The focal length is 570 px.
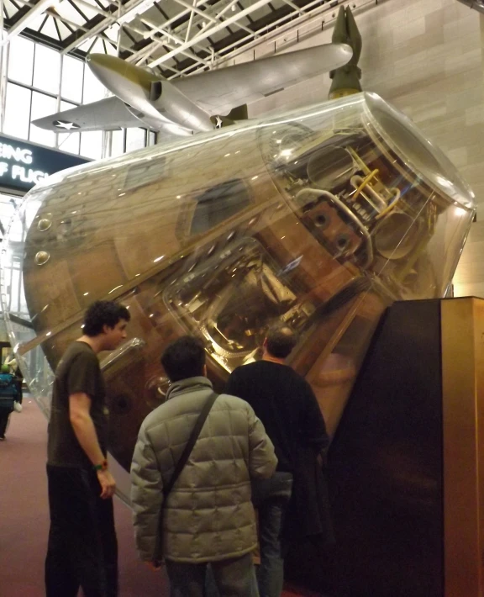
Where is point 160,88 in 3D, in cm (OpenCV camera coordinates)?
(-117, -300, 812)

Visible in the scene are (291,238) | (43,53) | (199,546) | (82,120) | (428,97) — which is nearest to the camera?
(199,546)

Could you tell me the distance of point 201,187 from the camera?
1.98 m

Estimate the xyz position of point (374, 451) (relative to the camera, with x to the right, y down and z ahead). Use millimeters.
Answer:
(481, 554, 2059)

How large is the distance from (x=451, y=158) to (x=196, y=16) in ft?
20.1

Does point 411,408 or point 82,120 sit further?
point 82,120

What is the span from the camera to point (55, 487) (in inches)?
67.6

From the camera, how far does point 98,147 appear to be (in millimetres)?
14586

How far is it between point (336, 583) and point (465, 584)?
49 centimetres

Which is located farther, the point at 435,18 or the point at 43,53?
the point at 43,53

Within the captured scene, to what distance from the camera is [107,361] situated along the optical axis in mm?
1902

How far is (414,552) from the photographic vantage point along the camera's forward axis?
196 cm

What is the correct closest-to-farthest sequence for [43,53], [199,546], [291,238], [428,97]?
[199,546], [291,238], [428,97], [43,53]

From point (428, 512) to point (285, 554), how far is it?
0.53 metres

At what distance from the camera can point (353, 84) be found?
29.2ft

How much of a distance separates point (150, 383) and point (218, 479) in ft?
1.99

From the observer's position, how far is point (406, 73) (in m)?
9.21

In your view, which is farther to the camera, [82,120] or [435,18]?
[82,120]

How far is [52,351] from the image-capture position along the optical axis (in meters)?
2.03

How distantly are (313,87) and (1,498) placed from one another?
9.27m

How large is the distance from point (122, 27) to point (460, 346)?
1110 centimetres

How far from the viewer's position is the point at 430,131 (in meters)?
8.79

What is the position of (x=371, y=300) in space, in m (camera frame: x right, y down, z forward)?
(0.46, 0.01, 2.02)
